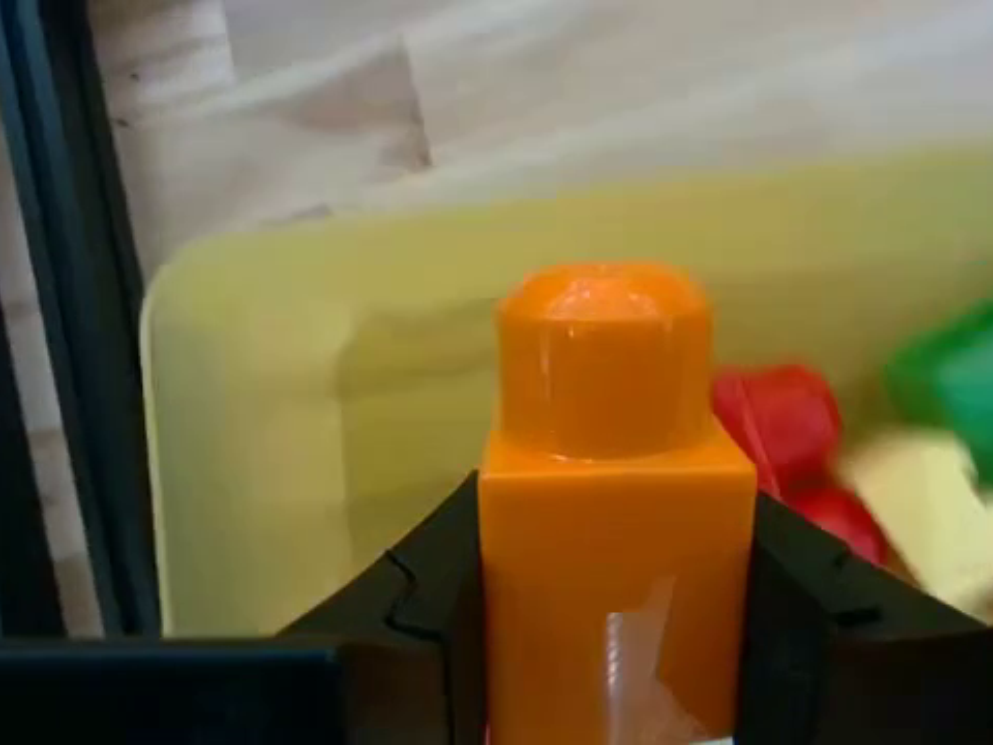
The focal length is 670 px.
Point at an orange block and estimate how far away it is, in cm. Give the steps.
Location: (617, 487)
Endpoints: (480, 504), (751, 504)
Size in the image = 751 - 480 = 271 px
Actual size ≈ 3.1 cm
Distance from the camera = focal length · actual size / size in the image = 670 · 3.1 / 271 = 7.7 cm
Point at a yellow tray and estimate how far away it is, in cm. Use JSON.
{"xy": [319, 352], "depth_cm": 20.3}
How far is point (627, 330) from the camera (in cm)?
7.6
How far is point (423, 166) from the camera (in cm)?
19.6
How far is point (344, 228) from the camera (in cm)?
20.1
